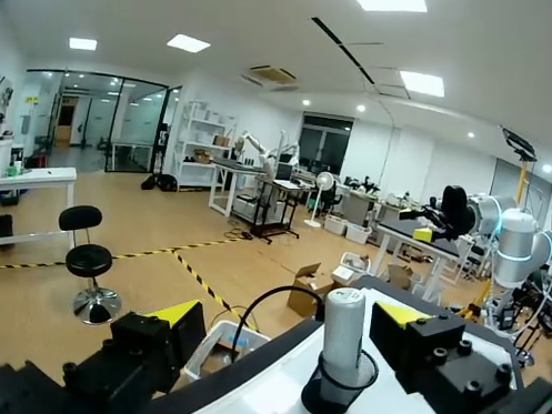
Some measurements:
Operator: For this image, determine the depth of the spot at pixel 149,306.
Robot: ~132 cm
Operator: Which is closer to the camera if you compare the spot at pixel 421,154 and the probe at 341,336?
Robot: The probe at 341,336
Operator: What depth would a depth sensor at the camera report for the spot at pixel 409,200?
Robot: ~361 cm
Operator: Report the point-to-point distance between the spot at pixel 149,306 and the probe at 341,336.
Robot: ~152 cm
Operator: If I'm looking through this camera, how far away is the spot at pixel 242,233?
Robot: ~305 cm
